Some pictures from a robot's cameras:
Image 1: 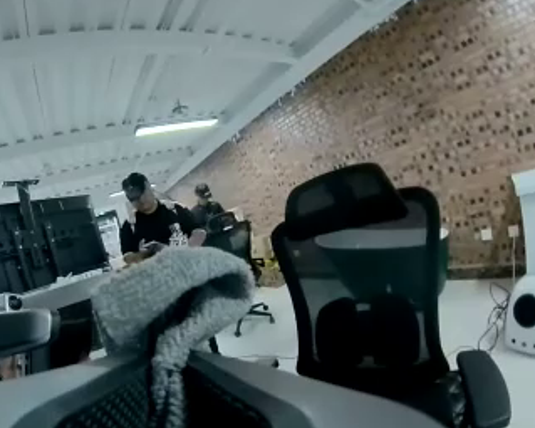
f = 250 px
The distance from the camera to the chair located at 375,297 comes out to 0.76 m.
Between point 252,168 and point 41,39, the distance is 3.32 m.
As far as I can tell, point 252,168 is 4.15 m from the camera.
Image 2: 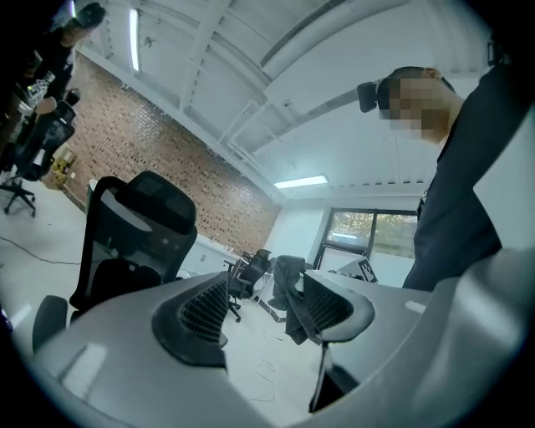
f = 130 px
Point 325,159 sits 2.08 m from the camera.
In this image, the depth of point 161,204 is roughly 0.45 m.
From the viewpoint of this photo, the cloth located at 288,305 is 0.15 m away.
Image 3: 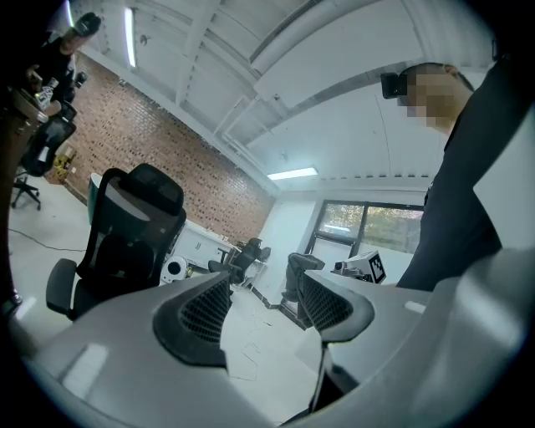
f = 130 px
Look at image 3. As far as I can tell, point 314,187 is 3.04 m from the camera.
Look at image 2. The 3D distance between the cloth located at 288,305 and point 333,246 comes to 2.79 m.
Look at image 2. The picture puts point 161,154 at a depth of 1.90 m.
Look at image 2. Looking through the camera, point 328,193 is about 2.81 m away.
